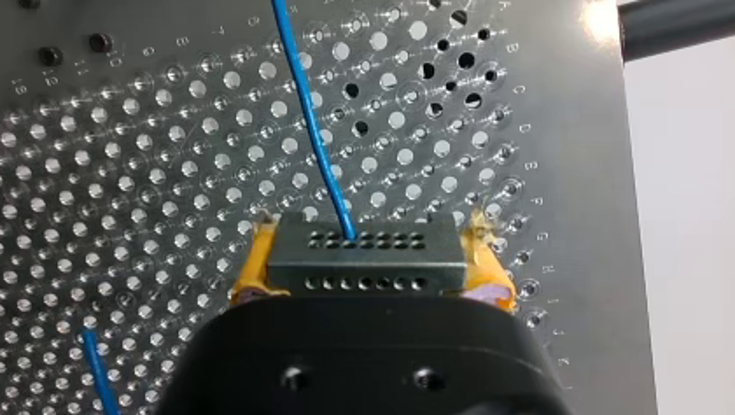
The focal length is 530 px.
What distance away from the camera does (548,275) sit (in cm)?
31.6

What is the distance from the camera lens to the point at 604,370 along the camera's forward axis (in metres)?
0.331

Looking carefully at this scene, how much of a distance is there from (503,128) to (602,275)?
0.107 m

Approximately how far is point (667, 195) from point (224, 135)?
266 mm

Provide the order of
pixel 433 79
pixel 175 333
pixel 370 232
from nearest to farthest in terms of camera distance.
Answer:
pixel 370 232 < pixel 433 79 < pixel 175 333

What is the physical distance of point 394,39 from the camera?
288 mm

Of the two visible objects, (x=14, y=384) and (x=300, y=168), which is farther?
(x=14, y=384)

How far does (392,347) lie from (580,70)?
0.814 ft

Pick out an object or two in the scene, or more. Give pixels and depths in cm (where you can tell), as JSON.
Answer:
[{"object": "grey connector", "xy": [363, 249], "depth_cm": 11.3}, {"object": "blue cable", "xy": [310, 128]}]

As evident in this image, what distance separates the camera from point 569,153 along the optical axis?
0.294 metres

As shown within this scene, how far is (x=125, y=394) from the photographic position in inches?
13.37

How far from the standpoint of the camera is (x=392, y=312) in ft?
0.283

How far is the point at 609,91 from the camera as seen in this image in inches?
11.13

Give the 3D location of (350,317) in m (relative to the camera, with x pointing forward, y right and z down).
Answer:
(0.085, -0.003, 0.018)

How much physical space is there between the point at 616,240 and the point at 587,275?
2.7 centimetres

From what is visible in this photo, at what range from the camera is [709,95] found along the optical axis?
0.305 m

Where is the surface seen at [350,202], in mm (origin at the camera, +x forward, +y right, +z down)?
(312, -10, -3)

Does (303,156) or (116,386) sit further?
(116,386)
